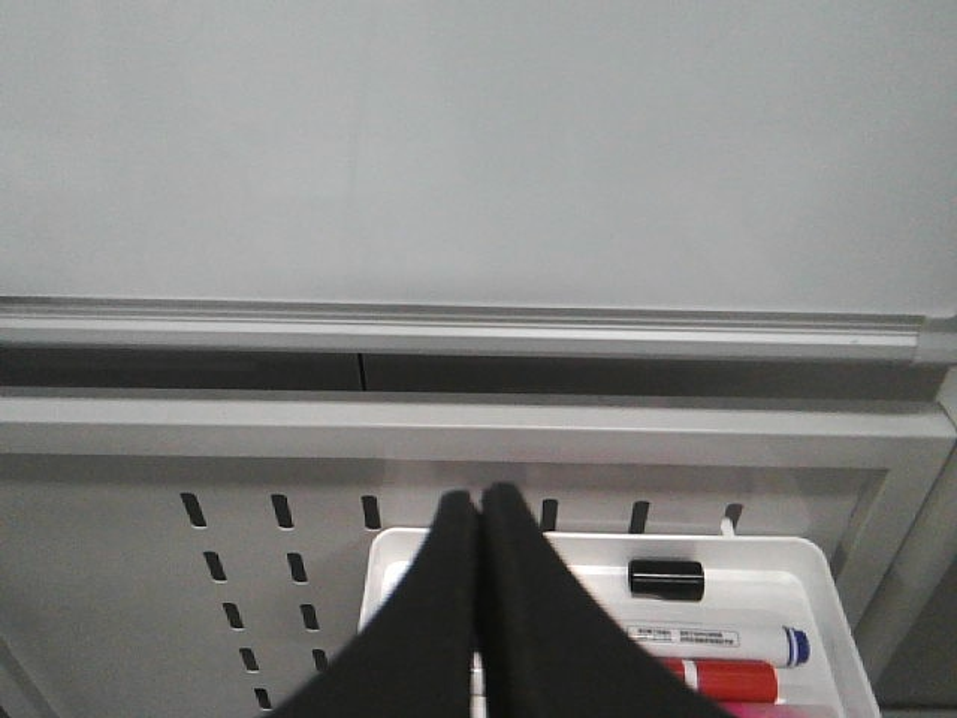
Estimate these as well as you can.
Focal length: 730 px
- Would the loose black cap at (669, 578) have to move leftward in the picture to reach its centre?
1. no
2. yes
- 2
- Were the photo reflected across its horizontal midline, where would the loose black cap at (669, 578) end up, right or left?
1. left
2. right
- 2
